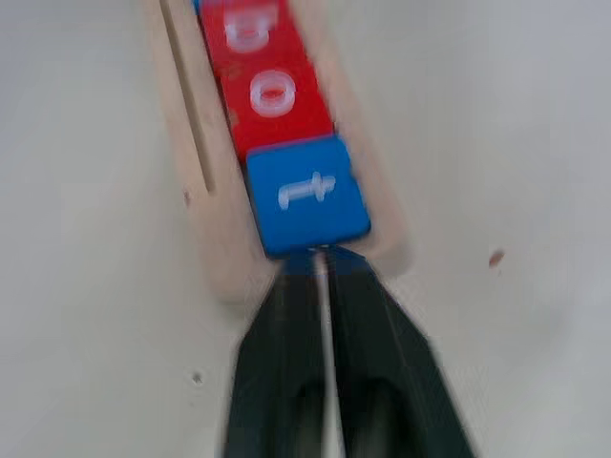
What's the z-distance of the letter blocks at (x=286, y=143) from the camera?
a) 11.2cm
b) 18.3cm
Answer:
a
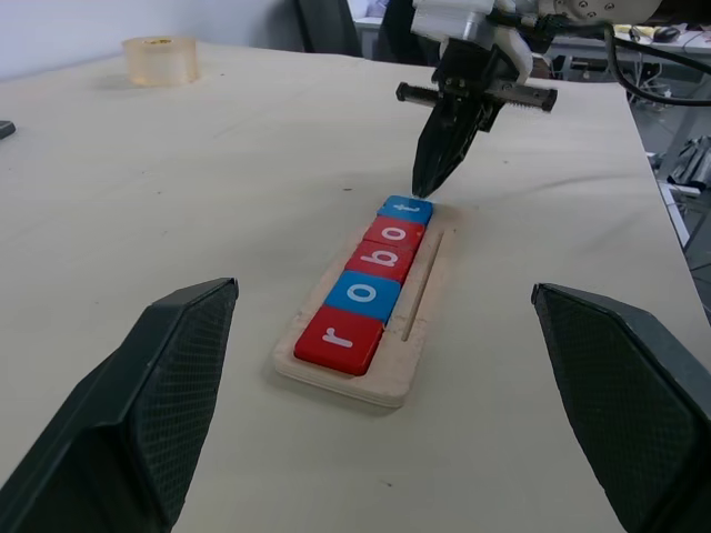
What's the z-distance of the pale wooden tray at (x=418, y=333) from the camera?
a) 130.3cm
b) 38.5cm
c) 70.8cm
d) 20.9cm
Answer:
d
